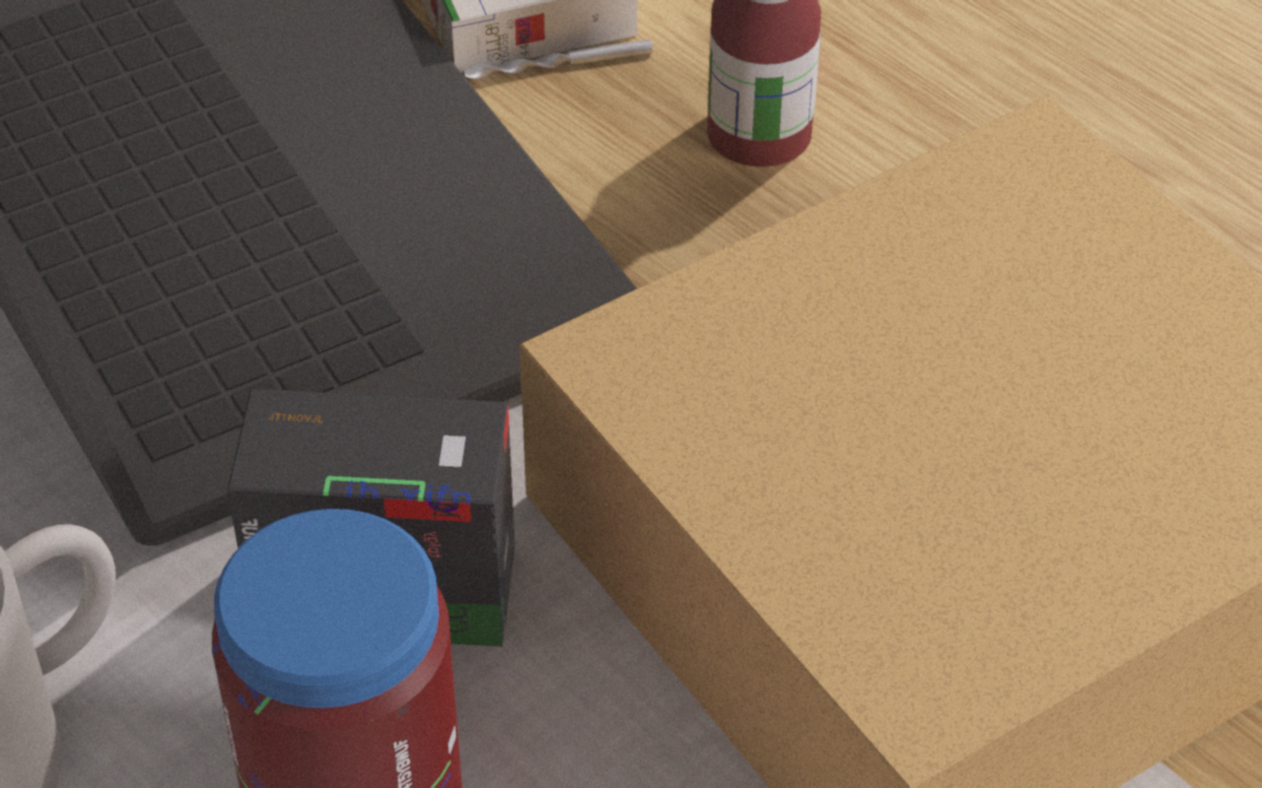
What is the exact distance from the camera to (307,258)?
0.99m

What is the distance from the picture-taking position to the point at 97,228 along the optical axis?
1000 mm

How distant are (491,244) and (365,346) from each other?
72 mm

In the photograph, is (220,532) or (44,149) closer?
(220,532)

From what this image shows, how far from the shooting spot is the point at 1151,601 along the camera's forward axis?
789 millimetres

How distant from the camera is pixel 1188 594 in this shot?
31.13 inches

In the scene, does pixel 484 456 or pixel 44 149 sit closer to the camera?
pixel 484 456

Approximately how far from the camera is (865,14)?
1.11m

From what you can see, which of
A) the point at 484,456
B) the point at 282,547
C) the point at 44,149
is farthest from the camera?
the point at 44,149

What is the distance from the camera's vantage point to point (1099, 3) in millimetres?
1121

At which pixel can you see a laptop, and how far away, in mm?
[261, 228], 1002 mm

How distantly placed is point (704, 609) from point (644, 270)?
8.76 inches

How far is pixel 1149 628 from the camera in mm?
782

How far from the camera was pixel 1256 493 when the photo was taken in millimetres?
819

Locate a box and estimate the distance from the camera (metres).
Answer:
(393,479), 0.825 metres

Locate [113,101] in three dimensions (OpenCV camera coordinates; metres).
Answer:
(-0.217, -0.123, 1.051)

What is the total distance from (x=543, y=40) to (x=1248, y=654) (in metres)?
0.43

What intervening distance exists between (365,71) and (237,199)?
0.302ft

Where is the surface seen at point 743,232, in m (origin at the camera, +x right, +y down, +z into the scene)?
(0.046, -0.066, 1.021)
